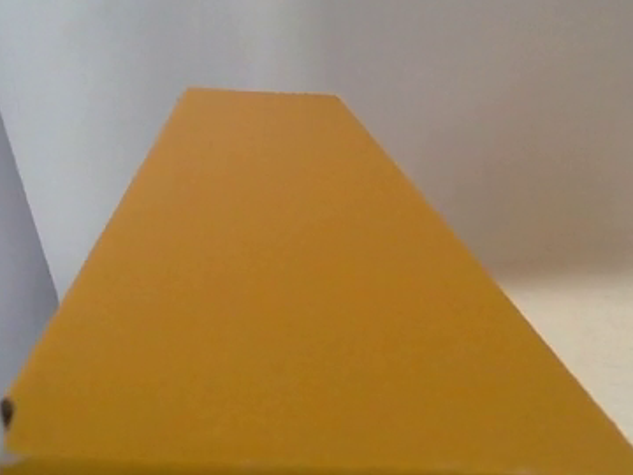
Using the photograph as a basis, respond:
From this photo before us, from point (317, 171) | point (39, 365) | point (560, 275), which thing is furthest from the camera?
point (560, 275)

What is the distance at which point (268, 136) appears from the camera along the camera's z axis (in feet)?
0.453

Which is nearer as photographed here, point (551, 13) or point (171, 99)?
point (551, 13)

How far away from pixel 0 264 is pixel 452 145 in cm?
58.7

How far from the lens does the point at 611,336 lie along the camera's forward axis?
0.163 m

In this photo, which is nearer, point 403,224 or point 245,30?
point 403,224

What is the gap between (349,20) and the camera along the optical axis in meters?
0.203

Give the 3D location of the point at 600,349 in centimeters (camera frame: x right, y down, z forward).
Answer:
(6.7, 2.6, 16.6)

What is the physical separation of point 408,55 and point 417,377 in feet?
0.454

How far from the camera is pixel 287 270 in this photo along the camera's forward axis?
83 millimetres

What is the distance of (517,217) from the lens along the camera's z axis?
17.4cm

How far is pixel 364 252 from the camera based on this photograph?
0.090 metres

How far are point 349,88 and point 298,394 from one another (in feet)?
0.535

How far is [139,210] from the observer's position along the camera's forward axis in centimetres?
9.5

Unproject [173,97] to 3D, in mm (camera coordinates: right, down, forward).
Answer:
(-67, -65, 316)

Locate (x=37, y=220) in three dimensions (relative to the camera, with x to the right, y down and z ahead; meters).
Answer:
(-0.262, -0.016, 0.633)

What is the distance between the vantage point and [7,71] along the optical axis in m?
0.566

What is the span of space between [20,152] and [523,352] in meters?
0.620

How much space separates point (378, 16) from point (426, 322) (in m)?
0.137

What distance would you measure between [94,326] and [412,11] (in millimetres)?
142

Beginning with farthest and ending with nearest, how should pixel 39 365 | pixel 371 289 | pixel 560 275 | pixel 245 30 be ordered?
pixel 245 30
pixel 560 275
pixel 371 289
pixel 39 365

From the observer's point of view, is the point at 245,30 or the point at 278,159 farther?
the point at 245,30

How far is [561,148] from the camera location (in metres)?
0.158
